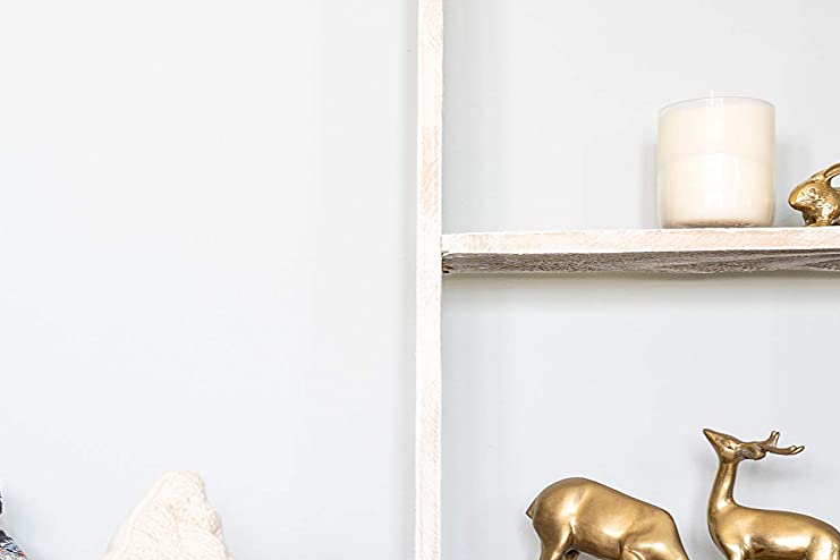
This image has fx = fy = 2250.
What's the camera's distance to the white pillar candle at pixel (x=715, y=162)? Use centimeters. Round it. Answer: 210 cm or so.
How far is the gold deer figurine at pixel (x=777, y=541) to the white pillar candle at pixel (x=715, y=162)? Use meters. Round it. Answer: Somewhere around 0.37 m.
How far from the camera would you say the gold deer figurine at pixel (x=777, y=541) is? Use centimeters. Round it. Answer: About 215 cm from the camera.
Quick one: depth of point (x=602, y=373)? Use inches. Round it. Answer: I'd estimate 90 in.
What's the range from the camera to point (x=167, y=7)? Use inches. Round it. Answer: It's 90 in away.
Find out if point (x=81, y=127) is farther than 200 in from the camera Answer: no
